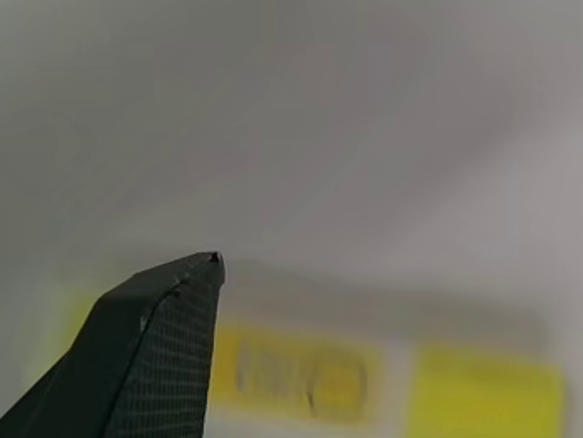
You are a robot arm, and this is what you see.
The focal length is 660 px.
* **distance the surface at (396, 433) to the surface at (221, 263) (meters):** 0.059
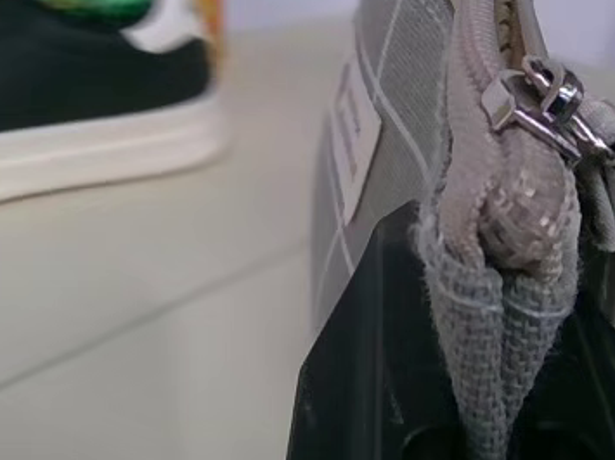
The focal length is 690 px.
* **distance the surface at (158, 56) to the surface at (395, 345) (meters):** 0.344
